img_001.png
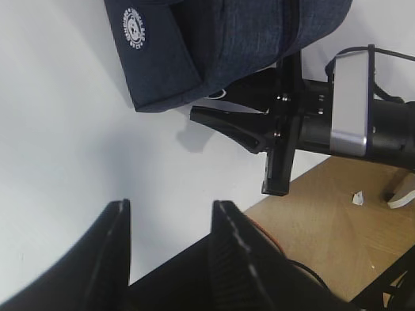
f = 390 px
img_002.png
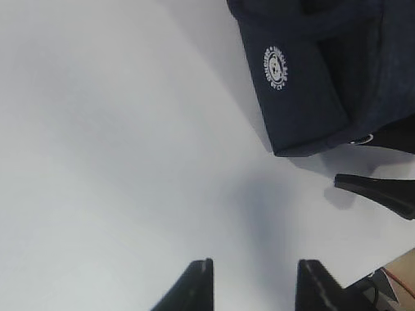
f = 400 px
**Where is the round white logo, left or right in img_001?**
Left

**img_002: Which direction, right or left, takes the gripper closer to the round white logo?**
Right

